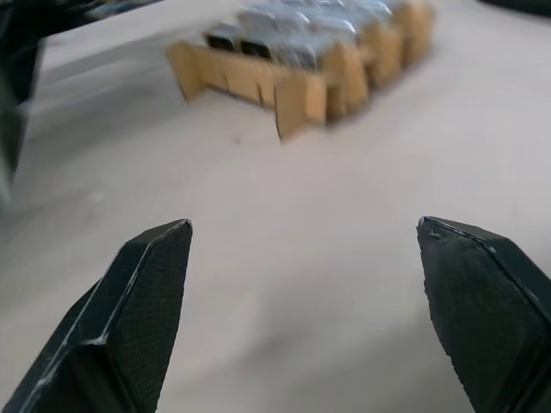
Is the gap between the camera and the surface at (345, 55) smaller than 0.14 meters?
no
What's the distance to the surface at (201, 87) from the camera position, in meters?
about 0.33 meters
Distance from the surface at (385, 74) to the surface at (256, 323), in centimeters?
about 22 centimeters
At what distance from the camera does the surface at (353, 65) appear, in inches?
about 10 inches
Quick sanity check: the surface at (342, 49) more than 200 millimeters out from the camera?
yes
